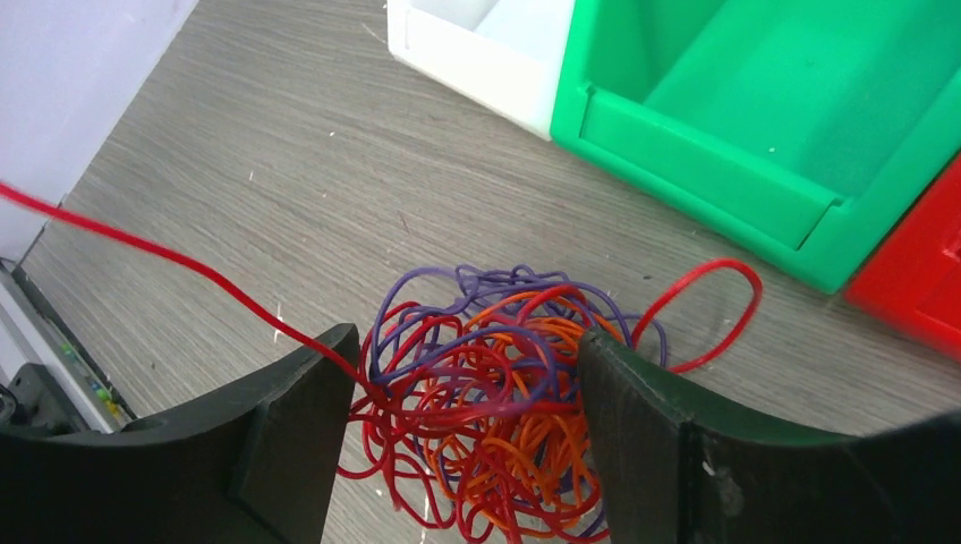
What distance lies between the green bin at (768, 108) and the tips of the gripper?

16.3 cm

